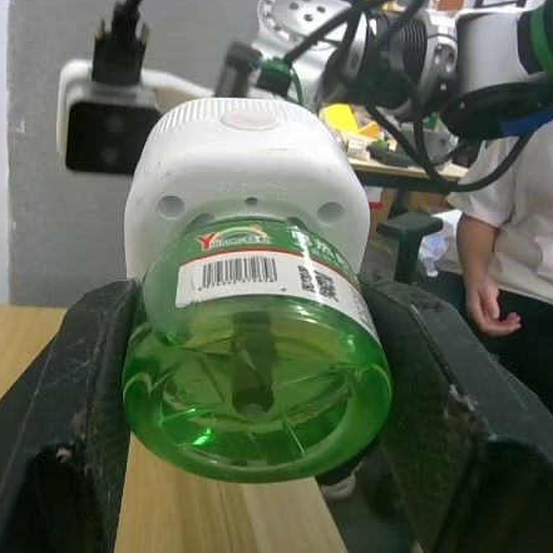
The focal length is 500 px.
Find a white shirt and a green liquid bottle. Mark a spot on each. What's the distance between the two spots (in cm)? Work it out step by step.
White shirt: at (548, 205), depth ≈ 92.4 cm
Green liquid bottle: at (258, 378), depth ≈ 7.3 cm
Offset in the image plane ≈ 65.7 cm
Depth offset = 92.4 - 7.3 = 85.1 cm
Total distance = √(offset in the image plane² + depth offset²) = √(65.7² + 85.1²) = 107.5 cm
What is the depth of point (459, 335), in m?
0.068
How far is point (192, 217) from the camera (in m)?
0.101
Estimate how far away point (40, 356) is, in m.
0.068
